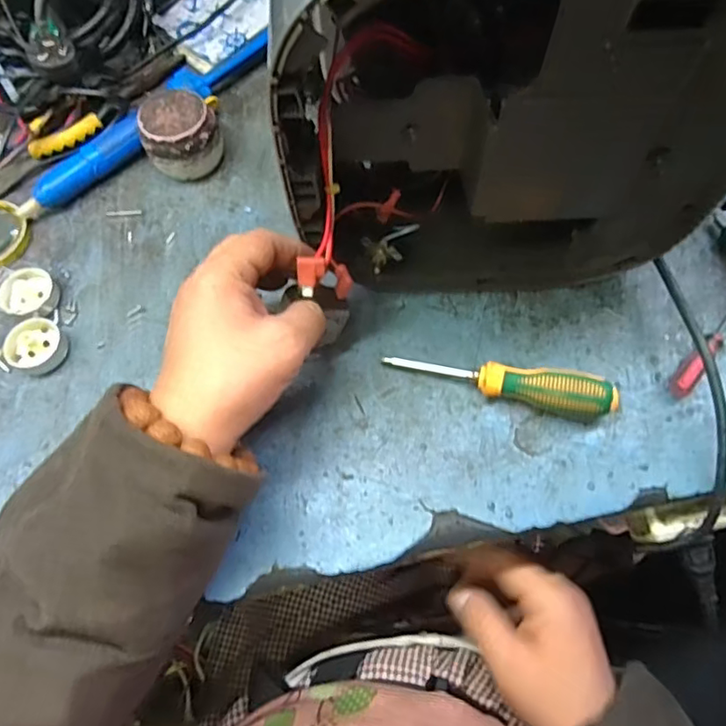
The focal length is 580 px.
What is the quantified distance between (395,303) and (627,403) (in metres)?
0.179

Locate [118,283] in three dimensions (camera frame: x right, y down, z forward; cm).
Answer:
(-19.7, -6.4, 46.7)

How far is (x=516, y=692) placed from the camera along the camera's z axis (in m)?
0.382

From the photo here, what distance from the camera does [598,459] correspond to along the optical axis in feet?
1.256

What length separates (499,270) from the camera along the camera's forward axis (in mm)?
426

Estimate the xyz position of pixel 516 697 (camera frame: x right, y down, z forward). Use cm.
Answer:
(10.0, 21.7, 38.1)

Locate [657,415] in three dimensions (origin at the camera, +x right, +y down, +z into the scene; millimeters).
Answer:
(201, 36, 392)

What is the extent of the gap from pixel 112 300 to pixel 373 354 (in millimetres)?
215

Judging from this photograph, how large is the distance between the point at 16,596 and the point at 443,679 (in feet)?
0.924

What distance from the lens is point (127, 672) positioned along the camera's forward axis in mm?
305

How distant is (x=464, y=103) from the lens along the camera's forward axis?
0.308 meters

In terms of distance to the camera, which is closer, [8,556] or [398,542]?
[8,556]

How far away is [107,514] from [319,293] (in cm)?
18.8

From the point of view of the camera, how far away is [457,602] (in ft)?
1.382

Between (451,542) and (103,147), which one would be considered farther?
(103,147)

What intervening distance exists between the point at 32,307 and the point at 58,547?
0.787 ft

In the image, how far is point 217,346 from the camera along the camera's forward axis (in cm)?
30.7

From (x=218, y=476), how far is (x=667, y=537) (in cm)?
30.5

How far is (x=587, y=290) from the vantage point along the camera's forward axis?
0.432 m

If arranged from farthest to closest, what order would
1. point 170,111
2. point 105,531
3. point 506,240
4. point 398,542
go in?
point 170,111 > point 506,240 > point 398,542 > point 105,531

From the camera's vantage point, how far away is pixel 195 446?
0.294 m

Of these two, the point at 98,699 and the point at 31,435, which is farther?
the point at 31,435

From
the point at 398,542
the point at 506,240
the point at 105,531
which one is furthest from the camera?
the point at 506,240
